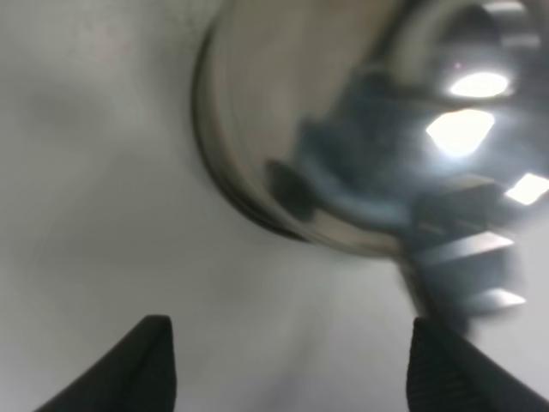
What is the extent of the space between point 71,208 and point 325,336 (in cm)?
10.5

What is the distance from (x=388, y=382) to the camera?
8.09 inches

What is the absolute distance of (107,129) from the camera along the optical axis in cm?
18.3

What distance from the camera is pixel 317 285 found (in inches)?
7.77

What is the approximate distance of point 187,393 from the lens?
202mm

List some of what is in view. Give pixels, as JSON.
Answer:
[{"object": "blurred teapot", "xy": [300, 138]}]

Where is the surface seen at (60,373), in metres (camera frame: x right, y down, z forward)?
(-0.082, 0.062, 0.198)

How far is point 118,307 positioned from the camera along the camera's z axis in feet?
0.637

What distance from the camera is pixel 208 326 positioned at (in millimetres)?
197

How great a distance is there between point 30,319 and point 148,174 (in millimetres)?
70

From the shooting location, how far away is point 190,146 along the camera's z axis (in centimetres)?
18.5

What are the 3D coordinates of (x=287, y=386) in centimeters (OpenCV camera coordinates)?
(0.3, 6.9, 20.4)

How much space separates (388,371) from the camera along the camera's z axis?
0.205m

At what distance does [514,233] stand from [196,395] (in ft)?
0.444

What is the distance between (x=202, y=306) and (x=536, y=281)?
128 mm
